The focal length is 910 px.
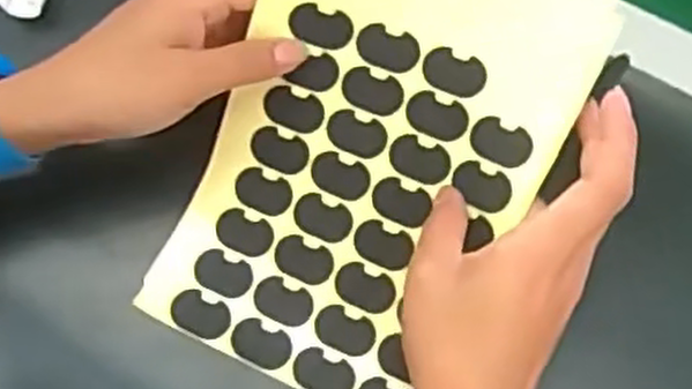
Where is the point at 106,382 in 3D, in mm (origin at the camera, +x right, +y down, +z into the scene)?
(-114, 90, 444)

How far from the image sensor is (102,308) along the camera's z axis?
456mm

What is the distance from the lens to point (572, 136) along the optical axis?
15.88 inches

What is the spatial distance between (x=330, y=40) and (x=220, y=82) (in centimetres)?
5.6

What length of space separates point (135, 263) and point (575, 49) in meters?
0.238

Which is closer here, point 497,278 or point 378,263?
point 497,278

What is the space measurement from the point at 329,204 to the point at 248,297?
5.8cm

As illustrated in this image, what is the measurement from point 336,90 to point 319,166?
0.125ft

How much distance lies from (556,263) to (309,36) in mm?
155

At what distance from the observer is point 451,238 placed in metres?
0.389

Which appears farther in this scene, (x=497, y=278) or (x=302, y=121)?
(x=302, y=121)

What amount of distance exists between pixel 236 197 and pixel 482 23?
0.147m

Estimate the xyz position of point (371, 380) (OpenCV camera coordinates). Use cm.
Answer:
(1.2, 8.5, 42.2)

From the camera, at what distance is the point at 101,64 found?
387mm

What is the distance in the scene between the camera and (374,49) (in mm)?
419

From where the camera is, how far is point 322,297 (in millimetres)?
436

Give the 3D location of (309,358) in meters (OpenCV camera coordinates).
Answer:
(-0.017, 0.076, 0.429)

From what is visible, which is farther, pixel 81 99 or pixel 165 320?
pixel 165 320

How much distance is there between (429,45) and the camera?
1.354 ft

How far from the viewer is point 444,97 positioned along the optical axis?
41.8 cm

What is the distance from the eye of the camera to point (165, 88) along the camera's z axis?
387 mm
